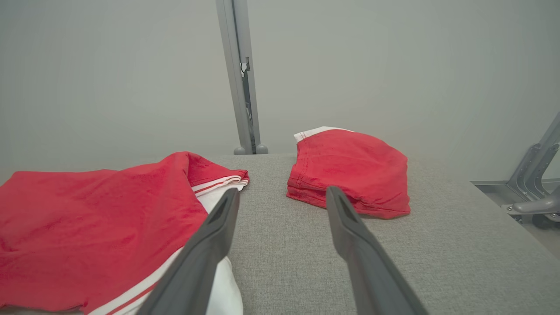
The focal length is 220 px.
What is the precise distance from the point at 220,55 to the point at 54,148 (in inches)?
26.25

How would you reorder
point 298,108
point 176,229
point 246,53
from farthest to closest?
1. point 298,108
2. point 246,53
3. point 176,229

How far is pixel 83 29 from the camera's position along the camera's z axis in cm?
52.9

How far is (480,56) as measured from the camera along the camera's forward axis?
1.850ft

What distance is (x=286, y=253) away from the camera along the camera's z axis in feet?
0.733

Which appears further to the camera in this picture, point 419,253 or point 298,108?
point 298,108

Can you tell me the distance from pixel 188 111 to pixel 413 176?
60.0 cm

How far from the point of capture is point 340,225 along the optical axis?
3.15 inches

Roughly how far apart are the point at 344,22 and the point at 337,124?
27.7cm

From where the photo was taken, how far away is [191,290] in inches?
2.45

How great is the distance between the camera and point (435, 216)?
10.21 inches

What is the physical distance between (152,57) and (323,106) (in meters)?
0.492

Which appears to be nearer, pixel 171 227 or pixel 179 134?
pixel 171 227

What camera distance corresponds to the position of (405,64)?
1.912 feet

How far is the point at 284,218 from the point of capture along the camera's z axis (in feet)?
0.862

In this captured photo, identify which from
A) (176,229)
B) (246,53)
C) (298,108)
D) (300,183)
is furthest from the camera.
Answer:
(298,108)

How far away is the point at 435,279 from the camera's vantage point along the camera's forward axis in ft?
0.631

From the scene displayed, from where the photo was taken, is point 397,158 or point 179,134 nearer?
point 397,158

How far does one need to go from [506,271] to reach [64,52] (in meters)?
0.959

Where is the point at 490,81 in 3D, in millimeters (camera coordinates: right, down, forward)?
(608, -216, 597)

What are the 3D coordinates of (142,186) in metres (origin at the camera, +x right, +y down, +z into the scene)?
(-0.170, 0.038, 0.267)

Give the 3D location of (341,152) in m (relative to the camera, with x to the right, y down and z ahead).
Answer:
(0.090, -0.004, 0.317)

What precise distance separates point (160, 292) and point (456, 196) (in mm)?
368
